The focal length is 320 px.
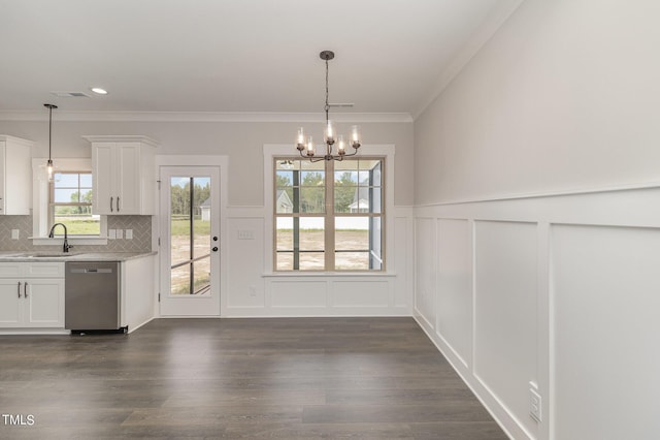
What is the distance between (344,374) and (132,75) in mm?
3457

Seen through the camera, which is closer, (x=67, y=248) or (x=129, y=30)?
(x=129, y=30)

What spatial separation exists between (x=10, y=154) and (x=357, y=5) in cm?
459

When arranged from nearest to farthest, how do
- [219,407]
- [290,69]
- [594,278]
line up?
1. [594,278]
2. [219,407]
3. [290,69]

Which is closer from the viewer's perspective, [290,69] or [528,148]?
[528,148]

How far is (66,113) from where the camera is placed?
4195 millimetres

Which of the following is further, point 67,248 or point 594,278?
point 67,248

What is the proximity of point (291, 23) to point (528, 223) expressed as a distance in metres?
2.04

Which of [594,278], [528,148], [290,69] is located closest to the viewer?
[594,278]

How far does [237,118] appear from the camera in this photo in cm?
427

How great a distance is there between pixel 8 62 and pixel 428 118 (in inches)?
163

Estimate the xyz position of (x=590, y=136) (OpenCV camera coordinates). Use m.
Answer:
(1.15, -0.37, 1.40)

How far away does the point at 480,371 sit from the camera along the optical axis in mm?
2406

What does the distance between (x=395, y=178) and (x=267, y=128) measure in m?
1.88

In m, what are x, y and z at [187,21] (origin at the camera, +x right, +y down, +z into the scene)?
(-1.01, -1.40, 2.23)

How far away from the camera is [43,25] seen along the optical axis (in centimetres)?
231

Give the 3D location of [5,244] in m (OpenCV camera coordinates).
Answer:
(-4.30, 0.32, 4.21)

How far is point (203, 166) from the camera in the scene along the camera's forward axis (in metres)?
4.32

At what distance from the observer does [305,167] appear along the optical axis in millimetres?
4438

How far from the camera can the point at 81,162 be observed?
14.0 feet

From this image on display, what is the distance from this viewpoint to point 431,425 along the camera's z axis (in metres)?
2.12

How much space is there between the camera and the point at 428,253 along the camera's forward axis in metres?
3.66

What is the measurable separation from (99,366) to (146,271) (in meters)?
1.42
